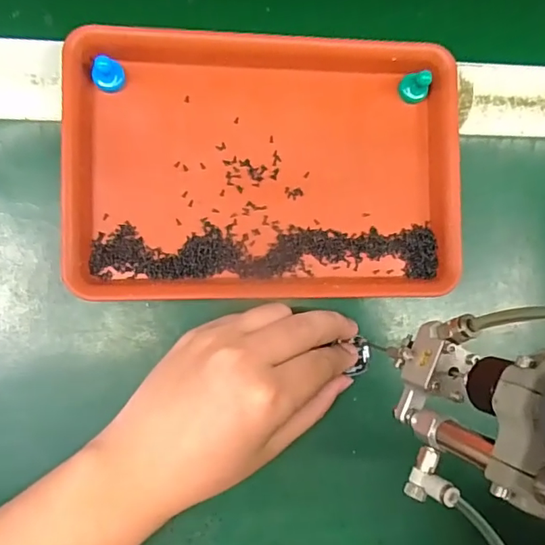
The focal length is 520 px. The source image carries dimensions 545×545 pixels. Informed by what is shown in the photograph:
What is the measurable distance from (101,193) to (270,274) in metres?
0.113

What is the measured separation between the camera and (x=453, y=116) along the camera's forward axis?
32.7cm

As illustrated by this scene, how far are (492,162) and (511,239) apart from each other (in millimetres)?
54

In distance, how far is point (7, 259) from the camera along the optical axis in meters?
0.305

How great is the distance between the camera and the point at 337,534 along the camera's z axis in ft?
1.066

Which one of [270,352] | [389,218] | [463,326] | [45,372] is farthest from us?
[389,218]

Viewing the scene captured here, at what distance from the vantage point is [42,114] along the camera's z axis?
31.2 cm

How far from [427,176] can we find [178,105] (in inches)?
6.48

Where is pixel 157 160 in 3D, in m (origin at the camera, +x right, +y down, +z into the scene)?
(-0.070, -0.068, 0.317)

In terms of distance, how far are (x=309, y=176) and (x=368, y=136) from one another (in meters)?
0.047

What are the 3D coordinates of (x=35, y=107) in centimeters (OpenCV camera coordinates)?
(-14.2, -9.9, 31.1)

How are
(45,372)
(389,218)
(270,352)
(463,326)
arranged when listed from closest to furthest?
(463,326) < (270,352) < (45,372) < (389,218)

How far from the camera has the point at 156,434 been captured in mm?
255

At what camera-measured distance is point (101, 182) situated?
12.28 inches

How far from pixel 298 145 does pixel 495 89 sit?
142 mm

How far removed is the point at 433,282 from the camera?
1.048 ft

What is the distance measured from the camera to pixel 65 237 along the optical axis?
29.2cm

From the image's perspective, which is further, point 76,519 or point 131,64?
point 131,64

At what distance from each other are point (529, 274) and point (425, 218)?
3.35 inches

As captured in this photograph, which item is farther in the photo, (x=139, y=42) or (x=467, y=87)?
(x=467, y=87)

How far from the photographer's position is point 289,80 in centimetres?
32.6

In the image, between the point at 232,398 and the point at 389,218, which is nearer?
the point at 232,398

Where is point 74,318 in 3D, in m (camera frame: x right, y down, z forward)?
(-0.117, 0.027, 0.308)
